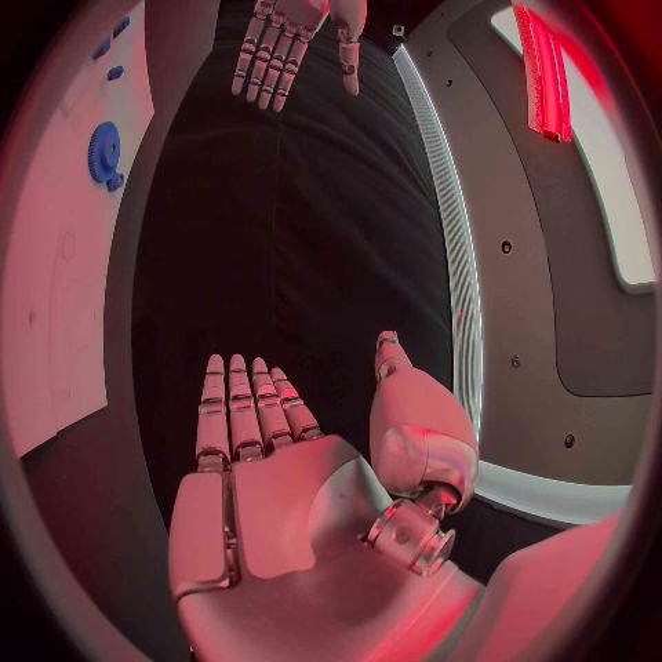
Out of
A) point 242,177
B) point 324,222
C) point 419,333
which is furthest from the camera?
point 419,333

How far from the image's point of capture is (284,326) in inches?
24.42

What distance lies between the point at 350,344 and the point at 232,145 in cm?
80.6

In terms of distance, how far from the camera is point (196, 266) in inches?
19.26

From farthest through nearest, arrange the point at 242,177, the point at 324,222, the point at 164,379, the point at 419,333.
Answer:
the point at 419,333 → the point at 324,222 → the point at 242,177 → the point at 164,379

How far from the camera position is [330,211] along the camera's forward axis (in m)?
0.735

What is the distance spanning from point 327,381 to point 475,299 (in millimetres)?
1121

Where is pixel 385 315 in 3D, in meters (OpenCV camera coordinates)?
(0.280, -0.056, 0.844)

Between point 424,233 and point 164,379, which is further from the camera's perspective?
point 424,233

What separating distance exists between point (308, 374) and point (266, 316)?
0.214 metres

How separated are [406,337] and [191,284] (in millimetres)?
942

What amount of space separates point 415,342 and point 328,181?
2.576 ft

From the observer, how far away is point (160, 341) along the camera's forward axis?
42.7 cm

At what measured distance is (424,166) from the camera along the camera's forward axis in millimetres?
1204

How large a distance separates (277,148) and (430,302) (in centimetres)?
106.0

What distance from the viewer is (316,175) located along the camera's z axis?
28.15 inches

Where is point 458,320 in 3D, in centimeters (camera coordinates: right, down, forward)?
(92.4, -5.3, 110.5)

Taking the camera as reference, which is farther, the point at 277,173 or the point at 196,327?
the point at 277,173

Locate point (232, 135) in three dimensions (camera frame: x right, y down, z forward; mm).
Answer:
(-373, -626, 539)

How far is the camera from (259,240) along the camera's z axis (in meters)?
0.593

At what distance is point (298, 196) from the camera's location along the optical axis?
2.197 feet

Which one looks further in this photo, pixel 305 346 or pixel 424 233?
pixel 424 233

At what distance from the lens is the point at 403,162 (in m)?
1.056
